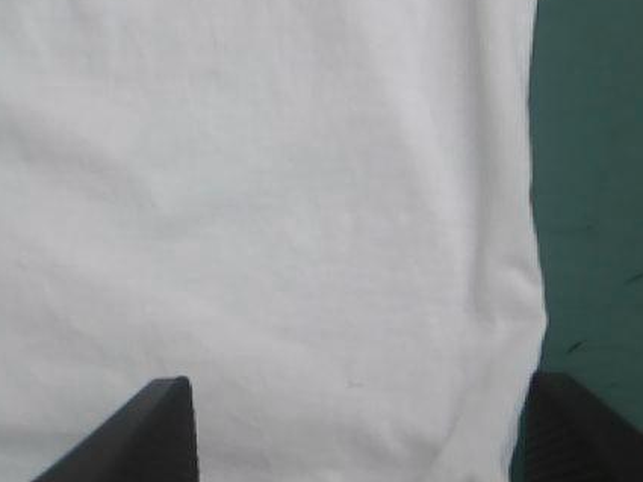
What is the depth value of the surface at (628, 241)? 26.2 cm.
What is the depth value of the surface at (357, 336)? 27.2 cm.
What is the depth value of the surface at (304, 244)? 27.7 cm.
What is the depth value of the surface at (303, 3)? 29.1 cm.
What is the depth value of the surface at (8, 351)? 29.6 cm.
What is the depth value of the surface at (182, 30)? 30.0 cm.
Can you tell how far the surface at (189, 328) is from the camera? 27.9 cm.
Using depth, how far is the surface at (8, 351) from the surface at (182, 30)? 14.3 cm.
